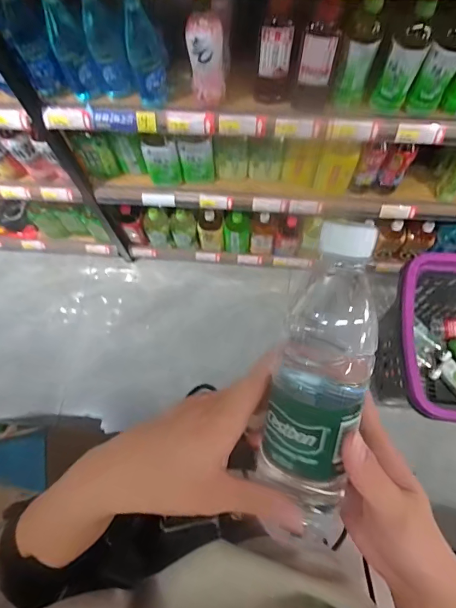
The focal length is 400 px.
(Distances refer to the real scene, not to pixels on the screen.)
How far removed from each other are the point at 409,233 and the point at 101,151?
0.95 metres

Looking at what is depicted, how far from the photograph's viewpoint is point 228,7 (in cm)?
69.1

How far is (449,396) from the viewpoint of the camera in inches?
53.69

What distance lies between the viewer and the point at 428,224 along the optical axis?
1.24 meters

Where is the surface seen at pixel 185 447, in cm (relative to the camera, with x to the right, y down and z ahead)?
(-3.0, 10.0, 28.1)

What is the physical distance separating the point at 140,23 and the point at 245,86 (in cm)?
25.0

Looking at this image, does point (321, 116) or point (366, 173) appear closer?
point (321, 116)

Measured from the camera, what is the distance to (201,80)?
0.75 meters

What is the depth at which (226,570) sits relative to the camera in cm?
33.7

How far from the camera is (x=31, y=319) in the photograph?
150.1cm

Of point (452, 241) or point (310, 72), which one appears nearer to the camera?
point (310, 72)

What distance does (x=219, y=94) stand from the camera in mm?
779

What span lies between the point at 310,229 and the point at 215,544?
1098 millimetres

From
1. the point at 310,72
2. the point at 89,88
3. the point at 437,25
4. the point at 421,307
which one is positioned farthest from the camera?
the point at 421,307

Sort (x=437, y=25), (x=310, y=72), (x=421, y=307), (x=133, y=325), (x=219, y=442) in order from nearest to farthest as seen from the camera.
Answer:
(x=219, y=442), (x=437, y=25), (x=310, y=72), (x=421, y=307), (x=133, y=325)

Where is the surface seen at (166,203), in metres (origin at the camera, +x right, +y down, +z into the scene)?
(-0.178, -0.291, 1.148)

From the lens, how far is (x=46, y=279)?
1501 mm

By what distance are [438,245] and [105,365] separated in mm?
1262

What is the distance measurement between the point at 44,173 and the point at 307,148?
2.265ft

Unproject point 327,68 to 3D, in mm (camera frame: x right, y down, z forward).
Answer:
(176, -419, 707)

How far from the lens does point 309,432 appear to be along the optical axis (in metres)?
0.25

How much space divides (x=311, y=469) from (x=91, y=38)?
31.77 inches

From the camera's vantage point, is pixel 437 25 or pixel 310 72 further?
pixel 310 72
